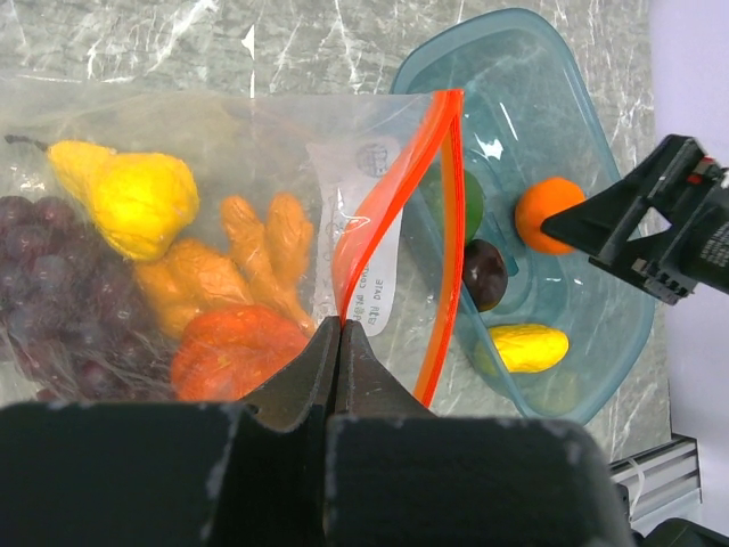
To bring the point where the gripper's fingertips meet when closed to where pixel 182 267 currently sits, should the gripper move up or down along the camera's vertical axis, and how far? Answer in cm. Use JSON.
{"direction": "up", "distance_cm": 2.3}

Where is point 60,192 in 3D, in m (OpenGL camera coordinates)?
(-0.181, 0.051, -0.264)

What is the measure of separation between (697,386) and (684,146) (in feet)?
1.67

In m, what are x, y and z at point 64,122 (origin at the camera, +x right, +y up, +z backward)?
(-0.193, 0.099, -0.285)

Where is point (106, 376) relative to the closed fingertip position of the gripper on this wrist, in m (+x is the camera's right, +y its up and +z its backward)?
(-0.134, -0.037, -0.093)

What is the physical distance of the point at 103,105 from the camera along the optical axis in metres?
0.30

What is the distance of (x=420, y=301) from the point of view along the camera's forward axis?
0.42 metres

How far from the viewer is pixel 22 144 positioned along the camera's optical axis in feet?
0.90

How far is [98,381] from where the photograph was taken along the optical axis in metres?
0.24

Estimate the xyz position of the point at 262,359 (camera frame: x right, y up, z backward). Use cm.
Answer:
(-5.2, -4.3, -23.1)

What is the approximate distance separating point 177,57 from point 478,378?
1.269ft

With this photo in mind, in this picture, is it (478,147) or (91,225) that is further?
(478,147)

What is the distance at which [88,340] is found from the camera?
0.785 feet

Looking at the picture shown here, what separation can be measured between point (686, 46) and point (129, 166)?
0.78 metres

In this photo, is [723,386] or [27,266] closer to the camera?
[27,266]

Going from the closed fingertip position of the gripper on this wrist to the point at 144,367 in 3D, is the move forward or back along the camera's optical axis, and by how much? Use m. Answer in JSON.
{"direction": "forward", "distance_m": 0.099}

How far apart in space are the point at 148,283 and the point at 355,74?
0.26 meters

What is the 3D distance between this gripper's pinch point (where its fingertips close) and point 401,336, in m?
0.26

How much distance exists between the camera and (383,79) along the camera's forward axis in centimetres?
41.1

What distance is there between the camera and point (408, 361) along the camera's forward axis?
40.8 centimetres

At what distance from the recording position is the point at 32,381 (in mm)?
240

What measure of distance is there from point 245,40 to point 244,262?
0.19 metres

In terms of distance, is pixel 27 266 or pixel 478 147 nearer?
pixel 27 266

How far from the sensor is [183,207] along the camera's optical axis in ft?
0.90

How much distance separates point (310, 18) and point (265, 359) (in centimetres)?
29.9

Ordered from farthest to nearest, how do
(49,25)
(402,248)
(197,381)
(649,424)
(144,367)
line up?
(649,424) → (402,248) → (49,25) → (144,367) → (197,381)

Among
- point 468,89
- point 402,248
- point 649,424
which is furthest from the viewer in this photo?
point 649,424
